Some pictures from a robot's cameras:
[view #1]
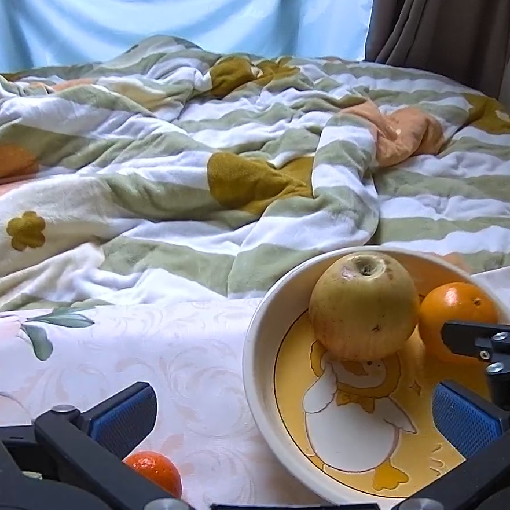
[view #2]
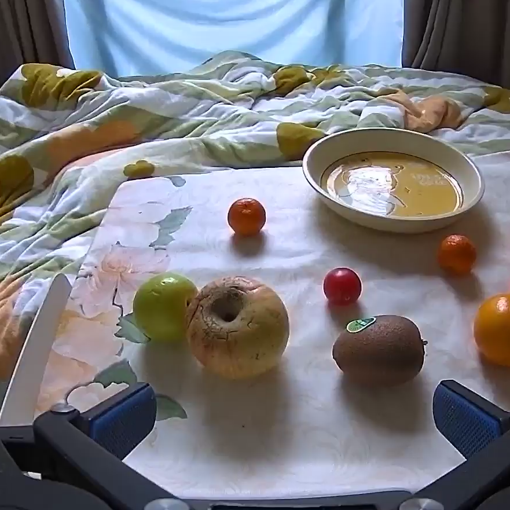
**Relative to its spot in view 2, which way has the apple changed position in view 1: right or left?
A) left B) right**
B)

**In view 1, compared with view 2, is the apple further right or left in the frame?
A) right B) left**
A)

